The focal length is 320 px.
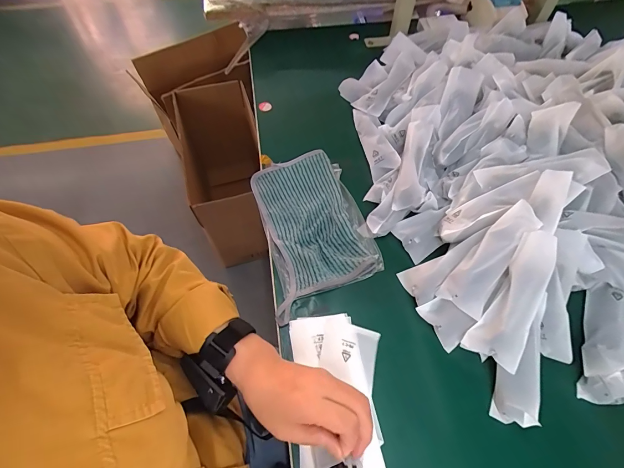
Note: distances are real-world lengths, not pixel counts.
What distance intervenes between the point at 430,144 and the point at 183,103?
42.18 inches

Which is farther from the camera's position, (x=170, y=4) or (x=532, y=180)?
(x=170, y=4)

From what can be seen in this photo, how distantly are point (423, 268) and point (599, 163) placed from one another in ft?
0.870

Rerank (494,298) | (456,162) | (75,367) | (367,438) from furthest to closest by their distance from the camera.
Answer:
(456,162), (494,298), (367,438), (75,367)

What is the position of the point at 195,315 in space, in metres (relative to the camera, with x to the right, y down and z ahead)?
(-0.126, 0.088, 0.348)

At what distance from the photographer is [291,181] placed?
0.518 meters

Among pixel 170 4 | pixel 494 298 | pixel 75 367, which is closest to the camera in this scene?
pixel 75 367

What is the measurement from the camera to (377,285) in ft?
1.445

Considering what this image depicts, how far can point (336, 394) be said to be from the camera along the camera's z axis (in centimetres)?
29.5

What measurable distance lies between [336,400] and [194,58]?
134.4cm

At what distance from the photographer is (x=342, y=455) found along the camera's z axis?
0.963 feet

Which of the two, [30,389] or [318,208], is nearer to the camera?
[30,389]

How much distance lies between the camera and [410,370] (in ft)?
1.280

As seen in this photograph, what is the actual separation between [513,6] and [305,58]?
17.10 inches

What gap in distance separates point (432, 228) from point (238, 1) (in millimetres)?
626

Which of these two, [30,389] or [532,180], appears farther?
[532,180]

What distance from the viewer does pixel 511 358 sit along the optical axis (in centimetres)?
36.4

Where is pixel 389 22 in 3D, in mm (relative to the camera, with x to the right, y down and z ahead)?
(170, -466, 713)

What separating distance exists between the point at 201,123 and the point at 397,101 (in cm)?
101.2

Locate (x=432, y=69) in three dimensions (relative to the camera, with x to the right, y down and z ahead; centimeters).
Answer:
(20.8, -28.5, 55.9)

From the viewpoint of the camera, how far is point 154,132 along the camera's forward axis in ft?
5.353

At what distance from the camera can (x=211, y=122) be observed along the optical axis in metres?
1.338

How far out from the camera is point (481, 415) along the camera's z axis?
0.366 meters
